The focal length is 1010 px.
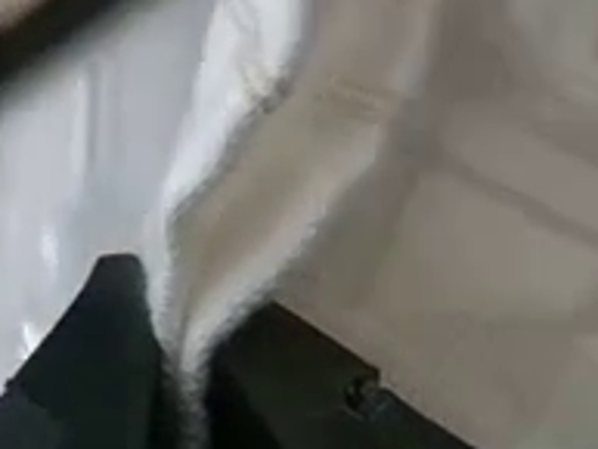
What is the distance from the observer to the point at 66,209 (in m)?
0.618

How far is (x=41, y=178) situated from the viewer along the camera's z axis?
0.652 m

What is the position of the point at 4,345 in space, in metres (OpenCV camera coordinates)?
(-0.179, 0.075, 0.599)

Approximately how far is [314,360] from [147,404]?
15 millimetres

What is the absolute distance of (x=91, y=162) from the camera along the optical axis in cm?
61.9

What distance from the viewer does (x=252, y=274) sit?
92 millimetres

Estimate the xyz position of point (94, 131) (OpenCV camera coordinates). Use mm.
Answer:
(-131, -59, 631)

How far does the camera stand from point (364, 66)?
0.100 meters

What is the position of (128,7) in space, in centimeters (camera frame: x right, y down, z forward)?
(-11.5, -14.7, 66.8)

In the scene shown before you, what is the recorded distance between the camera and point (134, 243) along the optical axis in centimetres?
55.6

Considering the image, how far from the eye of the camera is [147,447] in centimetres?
6.6

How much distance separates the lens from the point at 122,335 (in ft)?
0.266

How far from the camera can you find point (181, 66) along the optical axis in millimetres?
596
